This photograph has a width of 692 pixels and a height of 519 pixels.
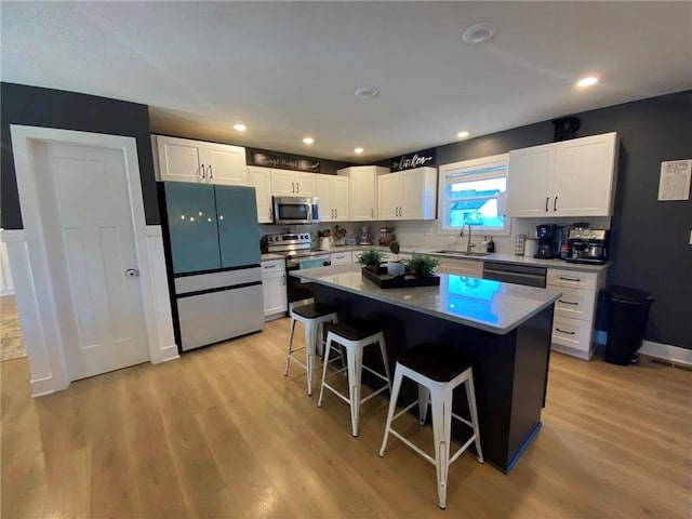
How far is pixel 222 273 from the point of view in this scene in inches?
129

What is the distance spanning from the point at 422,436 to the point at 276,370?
4.82ft

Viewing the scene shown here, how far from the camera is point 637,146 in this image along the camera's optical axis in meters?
2.80

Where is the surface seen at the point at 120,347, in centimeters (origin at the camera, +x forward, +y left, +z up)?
(281, 225, -88)

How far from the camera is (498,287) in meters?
1.99

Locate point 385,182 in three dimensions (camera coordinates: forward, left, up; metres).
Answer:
(4.90, -0.68, 1.34)

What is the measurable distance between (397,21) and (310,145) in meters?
2.74

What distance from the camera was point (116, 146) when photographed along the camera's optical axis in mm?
2559

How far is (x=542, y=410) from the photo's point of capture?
2.08 m

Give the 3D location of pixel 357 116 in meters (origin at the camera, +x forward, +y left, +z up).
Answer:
(3.01, -0.12, 1.53)

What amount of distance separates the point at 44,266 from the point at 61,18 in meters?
1.90

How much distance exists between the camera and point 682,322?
2.70 m

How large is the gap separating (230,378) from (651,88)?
4552mm

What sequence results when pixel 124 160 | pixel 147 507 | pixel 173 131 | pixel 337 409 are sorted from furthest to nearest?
pixel 173 131 → pixel 124 160 → pixel 337 409 → pixel 147 507

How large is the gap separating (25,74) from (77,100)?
0.34 meters

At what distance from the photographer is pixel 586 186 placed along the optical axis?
2875mm

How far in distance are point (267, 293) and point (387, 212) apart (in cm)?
245

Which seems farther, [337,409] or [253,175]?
[253,175]

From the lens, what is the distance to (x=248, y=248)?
3465 millimetres

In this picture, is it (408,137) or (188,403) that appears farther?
(408,137)

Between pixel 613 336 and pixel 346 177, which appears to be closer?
pixel 613 336

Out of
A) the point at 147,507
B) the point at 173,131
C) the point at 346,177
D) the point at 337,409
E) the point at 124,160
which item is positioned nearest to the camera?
the point at 147,507

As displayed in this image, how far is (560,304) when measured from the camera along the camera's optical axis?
2930 millimetres
